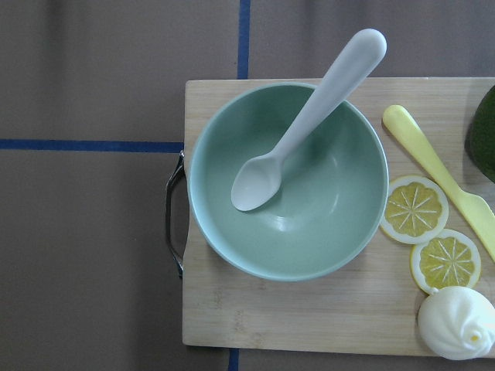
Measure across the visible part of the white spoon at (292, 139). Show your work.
Real size ≈ 16.1 cm
Opposite edges: (235, 207), (382, 34)
Size in the image = √((382 - 235)² + (207 - 34)²) = 227 px
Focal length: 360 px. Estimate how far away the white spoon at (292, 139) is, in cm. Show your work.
Distance from the camera = focal length × real size / size in the image = 360 × 16.1 / 227 = 25.5 cm
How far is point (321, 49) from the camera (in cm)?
32.8
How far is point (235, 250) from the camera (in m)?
0.26
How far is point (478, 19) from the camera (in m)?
0.32
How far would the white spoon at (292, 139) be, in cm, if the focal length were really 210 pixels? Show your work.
Distance from the camera = focal length × real size / size in the image = 210 × 16.1 / 227 = 14.9 cm
